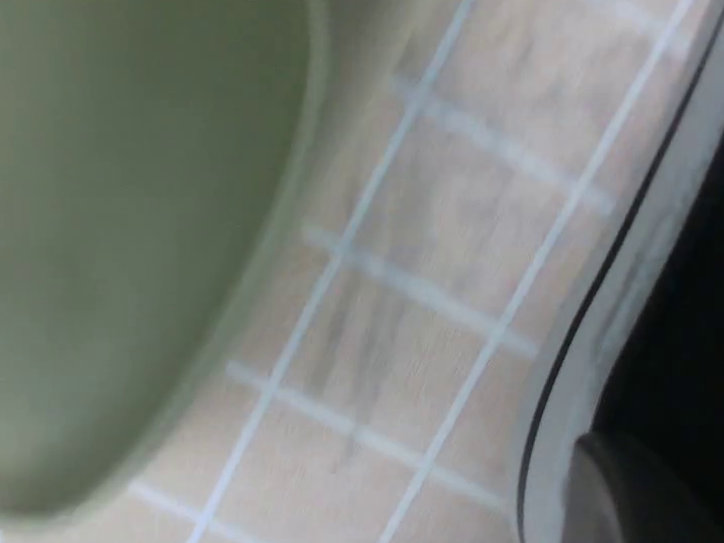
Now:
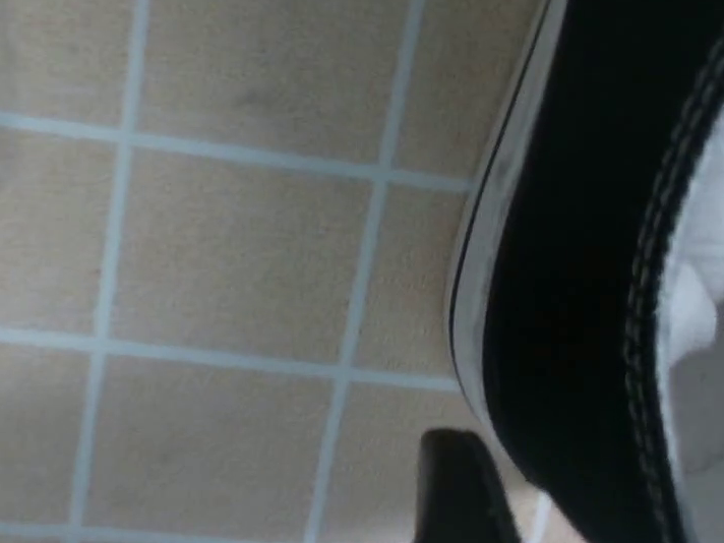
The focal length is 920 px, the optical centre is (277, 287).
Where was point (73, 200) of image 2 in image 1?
[381, 484]
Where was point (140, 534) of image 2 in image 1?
out of view
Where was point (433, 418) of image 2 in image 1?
out of view
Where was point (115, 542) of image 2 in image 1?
out of view
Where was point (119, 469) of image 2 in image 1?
out of view
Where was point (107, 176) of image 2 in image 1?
[408, 476]
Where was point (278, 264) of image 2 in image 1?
out of view
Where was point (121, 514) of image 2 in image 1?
out of view
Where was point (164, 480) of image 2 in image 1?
out of view
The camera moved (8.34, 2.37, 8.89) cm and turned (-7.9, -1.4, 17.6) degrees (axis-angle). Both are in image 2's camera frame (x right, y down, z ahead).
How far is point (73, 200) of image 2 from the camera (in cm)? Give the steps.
Same point in image 1: (381, 484)
Lens distortion: small
Corrected for the turn = (381, 484) rotated by (7.9, 1.4, -17.6) degrees = (436, 314)
Disparity in x = 436 - 73 = 363 px
Pixels from centre = 436 - 277 = 159 px
Depth = (focal length * move right - pixels from centre * move ahead) / disparity = (920 * 8.34 - 159 * 8.89) / 363 = (7672.8 - 1413.51) / 363 = 6259.29 / 363 = 17.2 cm
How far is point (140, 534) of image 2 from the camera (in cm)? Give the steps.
Same point in image 1: out of view, so can't triangulate
Estimated depth ≈ 19.1 cm
